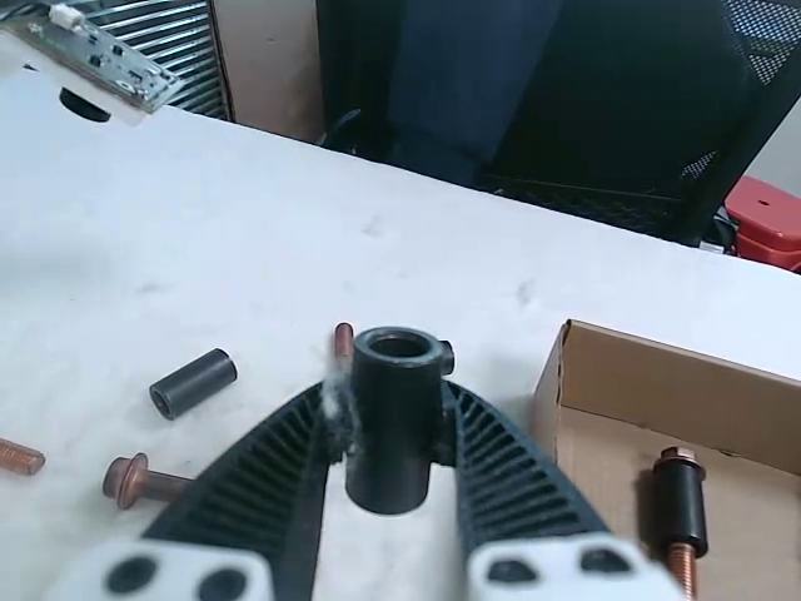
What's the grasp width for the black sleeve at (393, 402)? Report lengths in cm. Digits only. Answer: 1.9
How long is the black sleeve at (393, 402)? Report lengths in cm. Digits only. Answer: 4.1
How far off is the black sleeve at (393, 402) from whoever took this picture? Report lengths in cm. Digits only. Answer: 11.5
